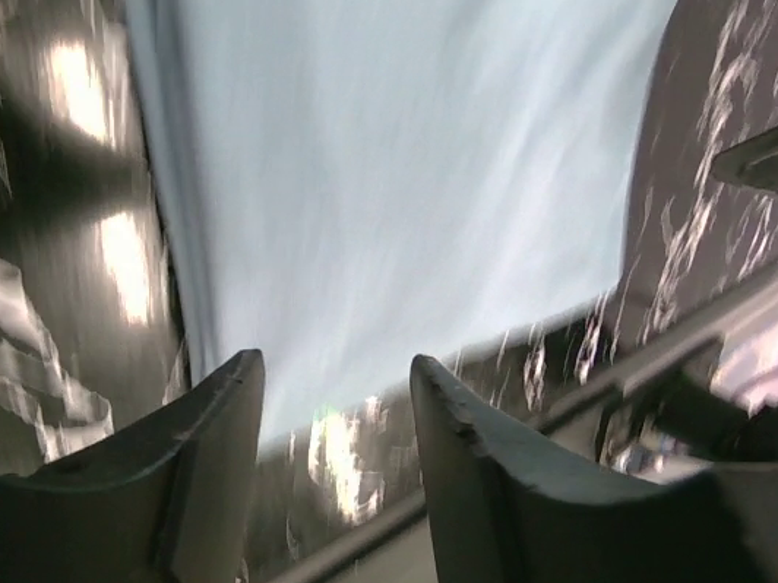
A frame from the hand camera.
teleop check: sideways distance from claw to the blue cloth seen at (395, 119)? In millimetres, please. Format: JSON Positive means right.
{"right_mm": 21}
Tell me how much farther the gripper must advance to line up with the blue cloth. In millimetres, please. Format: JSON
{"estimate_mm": 112}
